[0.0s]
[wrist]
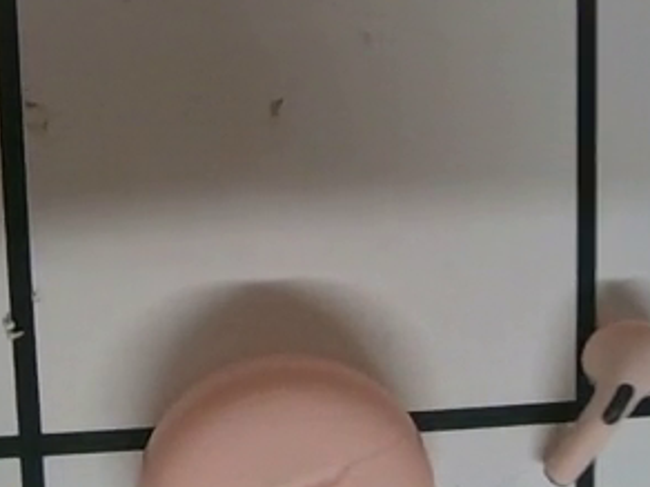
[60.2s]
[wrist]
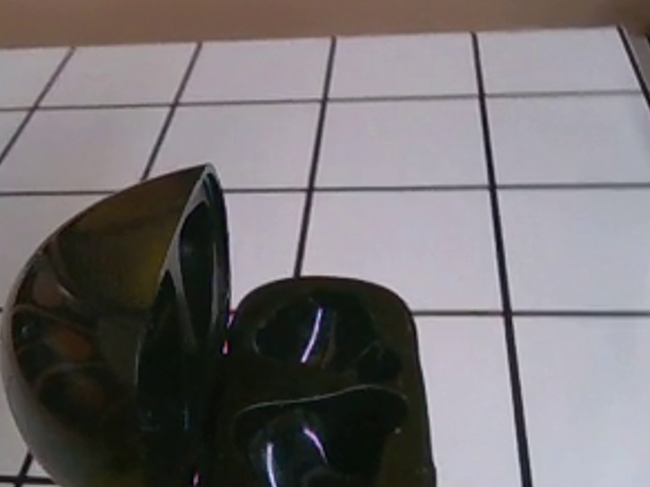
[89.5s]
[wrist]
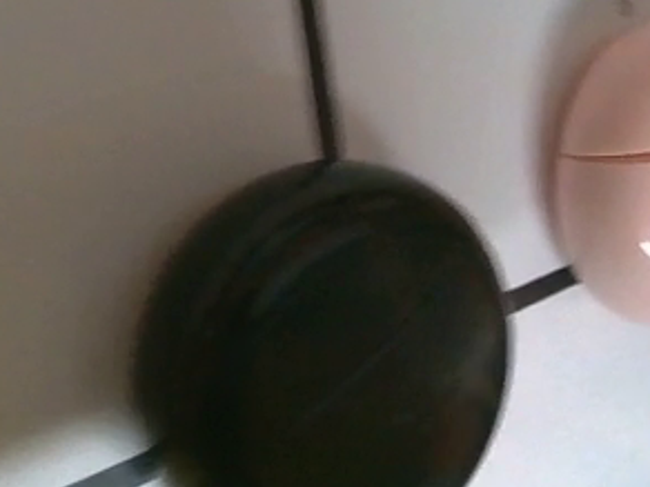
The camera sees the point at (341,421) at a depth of 9.7 centimetres.
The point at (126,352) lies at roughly 10.2 centimetres from the camera.
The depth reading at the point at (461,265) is 10.4 centimetres.
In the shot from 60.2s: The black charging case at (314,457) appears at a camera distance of 8.0 centimetres.
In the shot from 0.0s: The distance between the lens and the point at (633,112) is 16.0 centimetres.
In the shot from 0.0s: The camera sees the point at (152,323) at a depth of 15.1 centimetres.
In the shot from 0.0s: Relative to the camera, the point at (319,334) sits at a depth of 15.5 centimetres.
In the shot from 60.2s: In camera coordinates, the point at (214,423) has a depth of 7.8 centimetres.
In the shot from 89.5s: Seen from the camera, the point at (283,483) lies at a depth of 9.4 centimetres.
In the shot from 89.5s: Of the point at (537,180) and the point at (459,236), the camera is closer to the point at (459,236).
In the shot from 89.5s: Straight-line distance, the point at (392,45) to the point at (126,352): 5.4 centimetres.
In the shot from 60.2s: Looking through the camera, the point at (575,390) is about 37.1 centimetres away.
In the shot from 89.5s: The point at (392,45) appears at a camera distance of 11.9 centimetres.
